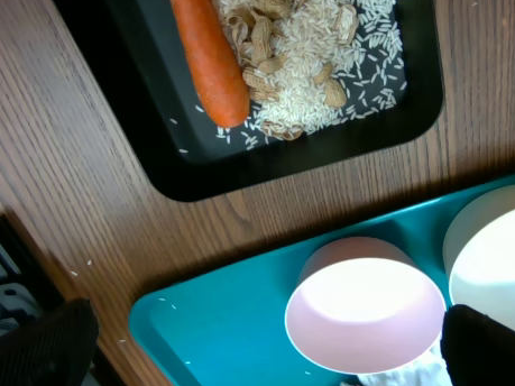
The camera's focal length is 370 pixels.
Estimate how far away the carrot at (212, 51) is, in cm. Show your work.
Real size ≈ 2.7 cm
Edge pixels: (187, 61), (229, 45)
Apparent size = √((229 - 187)² + (61 - 45)²) = 45 px
Distance = focal length · real size / apparent size = 370 · 2.7 / 45 = 22.2 cm
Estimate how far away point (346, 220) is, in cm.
29.2
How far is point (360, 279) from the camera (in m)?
0.312
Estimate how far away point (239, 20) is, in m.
0.209
